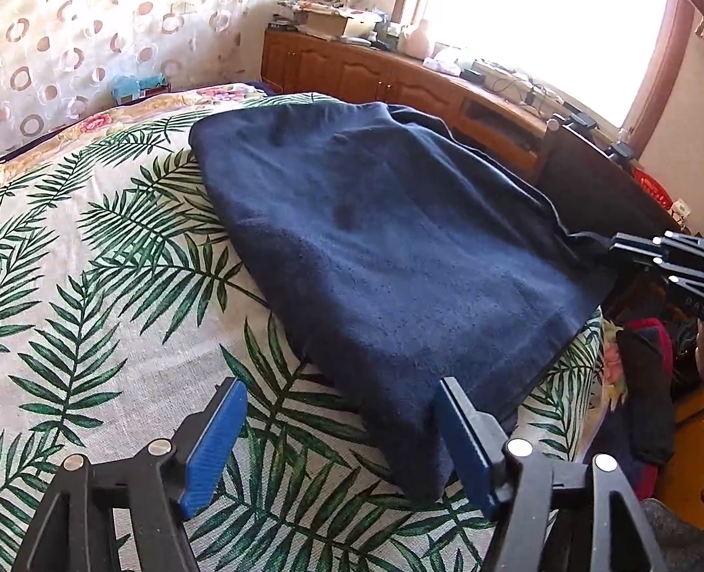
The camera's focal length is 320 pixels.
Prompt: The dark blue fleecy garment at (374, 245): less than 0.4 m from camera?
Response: yes

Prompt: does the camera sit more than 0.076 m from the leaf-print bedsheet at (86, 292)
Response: yes

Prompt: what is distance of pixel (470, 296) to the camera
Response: Looks like 0.177 m.

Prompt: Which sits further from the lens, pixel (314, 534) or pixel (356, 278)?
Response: Pixel (356, 278), it's more distant.

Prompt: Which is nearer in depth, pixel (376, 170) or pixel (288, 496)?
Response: Pixel (288, 496) is closer.

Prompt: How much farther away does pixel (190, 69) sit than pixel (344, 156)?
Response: 1.190 m more distance.

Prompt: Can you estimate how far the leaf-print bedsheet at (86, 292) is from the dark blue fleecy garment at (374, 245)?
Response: roughly 0.178 m

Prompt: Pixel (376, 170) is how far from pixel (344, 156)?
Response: That's roughly 0.031 m.

